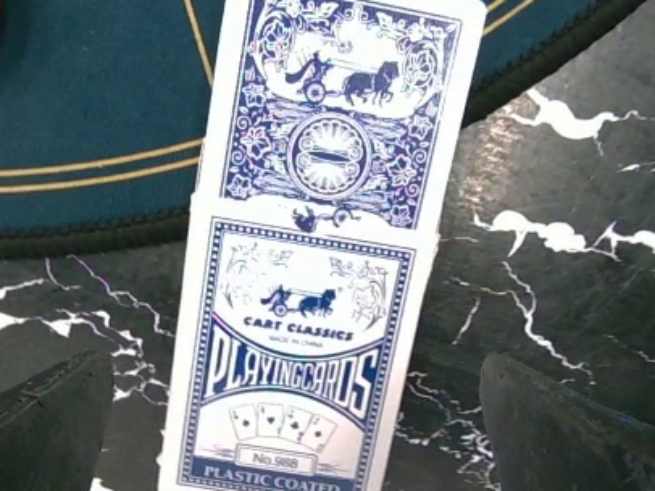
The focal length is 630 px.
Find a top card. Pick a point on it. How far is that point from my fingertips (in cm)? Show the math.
Where the fingertips would meet: at (296, 368), depth ≈ 14.9 cm
Top card: at (346, 68), depth ≈ 15.7 cm
Forward = object depth − fingertip depth = 15.7 − 14.9 = 0.8 cm
Right of the fingertips ≈ 1.2 cm
Down from the fingertips ≈ -7.4 cm
Total distance = √(forward² + right² + down²) = √(0.8² + 1.2² + (-7.4)²) = 7.5 cm
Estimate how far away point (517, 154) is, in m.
0.185
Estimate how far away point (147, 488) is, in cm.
20.7
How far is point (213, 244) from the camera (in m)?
0.168
